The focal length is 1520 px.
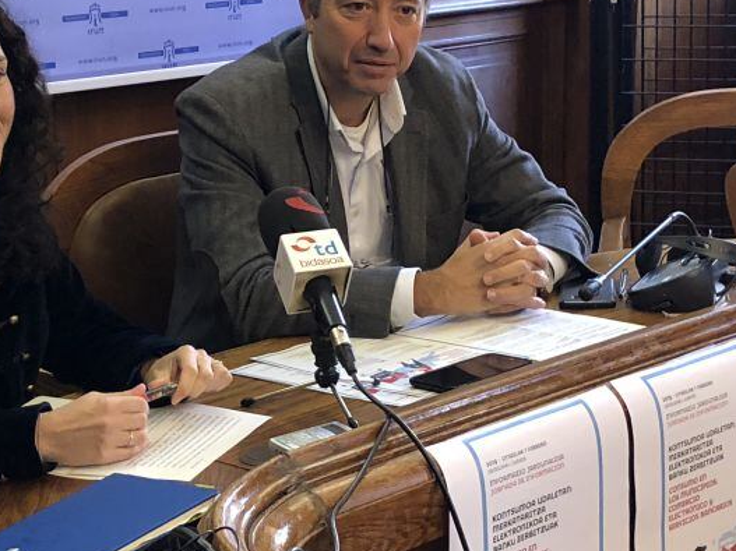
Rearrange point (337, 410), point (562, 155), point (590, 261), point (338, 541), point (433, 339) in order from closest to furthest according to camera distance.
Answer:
1. point (338, 541)
2. point (337, 410)
3. point (433, 339)
4. point (590, 261)
5. point (562, 155)

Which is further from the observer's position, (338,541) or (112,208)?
(112,208)

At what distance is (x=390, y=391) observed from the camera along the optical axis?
1512mm

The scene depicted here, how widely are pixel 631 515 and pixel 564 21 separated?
2.80m

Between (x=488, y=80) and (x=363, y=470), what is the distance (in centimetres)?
279

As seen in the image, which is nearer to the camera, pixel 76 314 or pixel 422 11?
pixel 76 314

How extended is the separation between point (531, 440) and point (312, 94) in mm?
901

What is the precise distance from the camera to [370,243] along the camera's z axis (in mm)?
2267

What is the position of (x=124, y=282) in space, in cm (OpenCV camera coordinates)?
(-35, 1, 219)

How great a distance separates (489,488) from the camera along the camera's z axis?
4.45 feet

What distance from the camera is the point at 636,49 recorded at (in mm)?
4008

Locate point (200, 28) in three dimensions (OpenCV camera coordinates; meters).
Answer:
(-0.36, -0.52, 3.21)

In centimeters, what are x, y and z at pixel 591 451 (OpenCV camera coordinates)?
(21, 16, 144)

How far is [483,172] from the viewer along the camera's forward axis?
2.33 metres

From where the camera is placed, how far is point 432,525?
131 cm

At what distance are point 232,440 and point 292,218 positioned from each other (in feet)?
0.70

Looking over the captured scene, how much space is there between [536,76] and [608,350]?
271 cm

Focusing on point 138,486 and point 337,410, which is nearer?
point 138,486

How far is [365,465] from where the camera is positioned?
4.21 feet

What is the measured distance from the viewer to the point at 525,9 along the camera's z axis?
405 cm

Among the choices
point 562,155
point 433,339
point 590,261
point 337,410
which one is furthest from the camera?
point 562,155

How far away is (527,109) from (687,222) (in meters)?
2.09

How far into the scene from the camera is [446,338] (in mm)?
1751
